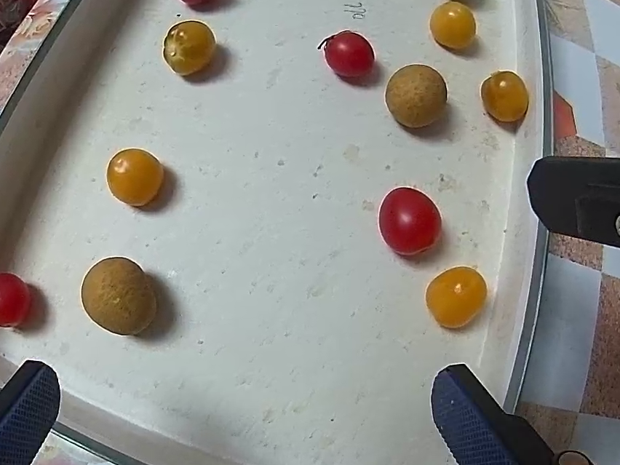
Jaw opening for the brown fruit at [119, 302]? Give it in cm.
2.8 cm
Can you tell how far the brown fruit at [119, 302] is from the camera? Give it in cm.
14.5 cm
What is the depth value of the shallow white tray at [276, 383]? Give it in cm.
15.2 cm
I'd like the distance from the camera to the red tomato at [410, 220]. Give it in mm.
144 mm
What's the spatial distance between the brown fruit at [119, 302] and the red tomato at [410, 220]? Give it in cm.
10.1 cm
